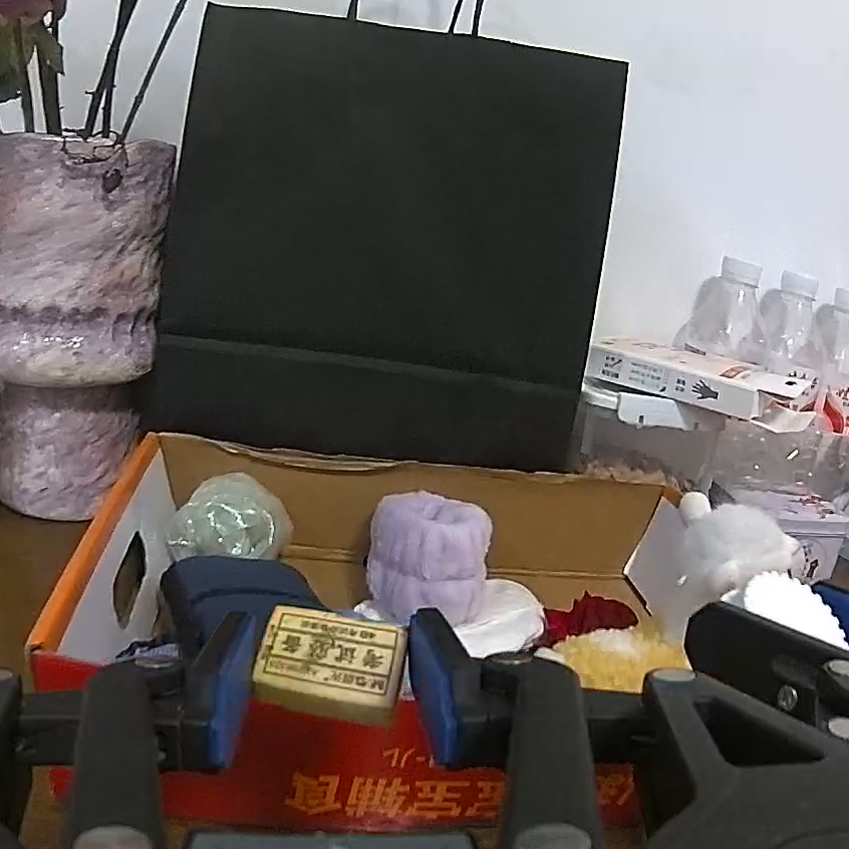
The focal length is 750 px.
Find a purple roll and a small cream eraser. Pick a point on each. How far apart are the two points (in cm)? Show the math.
Purple roll: at (430, 542), depth ≈ 35.5 cm
Small cream eraser: at (324, 663), depth ≈ 13.4 cm
Difference across the image ≈ 4.8 cm
Depth difference = 35.5 - 13.4 = 22.1 cm
Distance = sqrt(difference across the image^2 + depth difference^2) = sqrt(4.8^2 + 22.1^2) = 22.6 cm
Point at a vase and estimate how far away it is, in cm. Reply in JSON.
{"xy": [67, 216], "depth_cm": 38.2}
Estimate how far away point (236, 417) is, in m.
0.43
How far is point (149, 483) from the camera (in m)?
0.39
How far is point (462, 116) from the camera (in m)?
0.39
